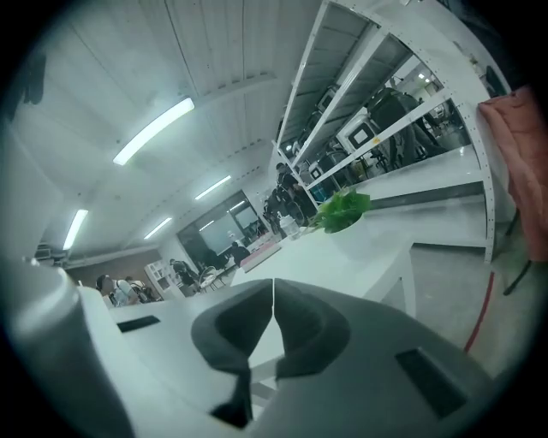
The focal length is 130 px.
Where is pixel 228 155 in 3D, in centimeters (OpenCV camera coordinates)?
(-116.4, -159.9, 302.9)

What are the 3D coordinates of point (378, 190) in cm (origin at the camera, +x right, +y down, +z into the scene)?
(96.1, -24.8, 98.1)

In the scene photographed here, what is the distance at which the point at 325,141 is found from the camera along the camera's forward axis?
1578mm

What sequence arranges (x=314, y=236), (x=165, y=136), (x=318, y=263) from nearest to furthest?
1. (x=318, y=263)
2. (x=314, y=236)
3. (x=165, y=136)

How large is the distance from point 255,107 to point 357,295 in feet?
9.658

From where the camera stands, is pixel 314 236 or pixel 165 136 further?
pixel 165 136

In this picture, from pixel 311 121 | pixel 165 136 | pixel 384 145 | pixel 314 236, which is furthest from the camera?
pixel 384 145

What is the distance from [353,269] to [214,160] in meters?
3.419

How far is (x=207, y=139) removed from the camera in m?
2.099

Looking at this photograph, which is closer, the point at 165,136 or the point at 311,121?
the point at 311,121

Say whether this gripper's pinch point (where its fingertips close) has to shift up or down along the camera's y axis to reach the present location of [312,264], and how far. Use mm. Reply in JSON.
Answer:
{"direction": "down", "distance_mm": 99}

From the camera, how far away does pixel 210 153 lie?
8.324 ft

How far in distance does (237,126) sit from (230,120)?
274mm

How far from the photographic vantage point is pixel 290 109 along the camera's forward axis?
3.735 ft

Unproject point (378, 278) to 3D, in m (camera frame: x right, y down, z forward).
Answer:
(0.193, 0.113, 0.186)

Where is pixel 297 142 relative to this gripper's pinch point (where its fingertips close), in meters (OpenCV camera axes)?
(0.337, -1.079, 1.496)

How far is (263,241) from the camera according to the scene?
4.652m

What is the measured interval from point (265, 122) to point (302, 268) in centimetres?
328.1

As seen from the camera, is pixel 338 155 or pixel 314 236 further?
pixel 338 155

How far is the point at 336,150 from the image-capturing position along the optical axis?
1333mm

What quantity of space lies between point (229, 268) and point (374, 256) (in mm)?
4902

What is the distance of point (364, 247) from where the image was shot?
0.962 feet

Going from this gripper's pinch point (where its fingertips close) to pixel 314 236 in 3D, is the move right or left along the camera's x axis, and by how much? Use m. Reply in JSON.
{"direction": "right", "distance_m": 0.211}

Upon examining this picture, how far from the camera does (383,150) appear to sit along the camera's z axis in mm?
1802

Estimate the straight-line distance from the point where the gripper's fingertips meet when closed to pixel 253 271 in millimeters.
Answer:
626

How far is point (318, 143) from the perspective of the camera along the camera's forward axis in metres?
1.459

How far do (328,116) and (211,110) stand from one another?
1.797 metres
